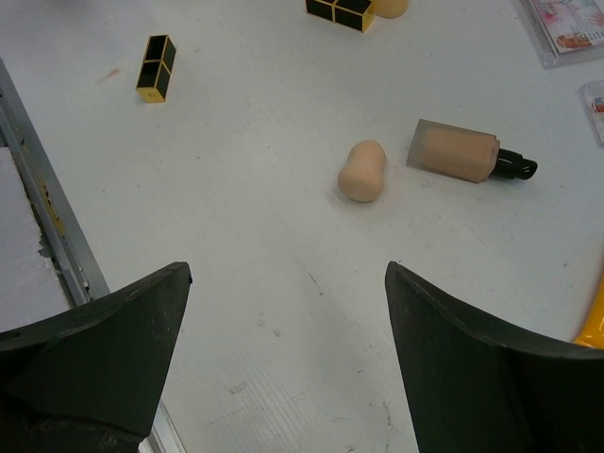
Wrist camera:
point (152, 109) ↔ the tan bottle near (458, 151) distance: 0.315 metres
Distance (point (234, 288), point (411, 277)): 0.219 metres
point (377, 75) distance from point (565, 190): 0.203 metres
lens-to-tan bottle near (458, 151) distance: 0.302 metres
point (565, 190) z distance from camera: 0.309 metres
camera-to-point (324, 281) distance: 0.311 metres
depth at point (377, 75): 0.376 metres
